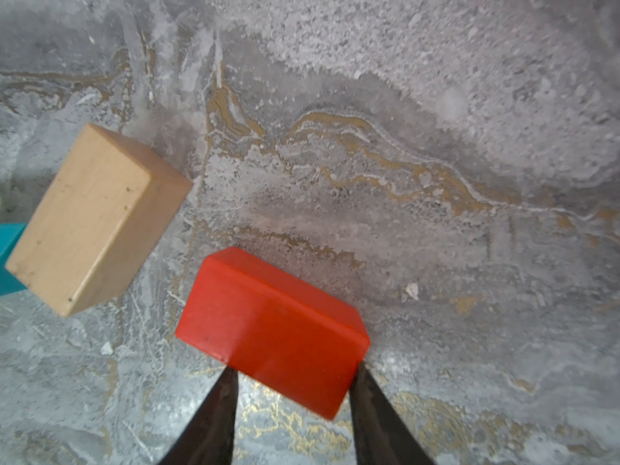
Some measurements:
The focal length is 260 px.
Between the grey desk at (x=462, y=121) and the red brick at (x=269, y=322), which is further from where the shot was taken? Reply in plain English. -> The grey desk lies farther out.
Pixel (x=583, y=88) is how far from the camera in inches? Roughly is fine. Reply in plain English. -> 4 in, roughly.
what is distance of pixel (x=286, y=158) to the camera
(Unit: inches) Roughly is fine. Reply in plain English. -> About 4 in from the camera.
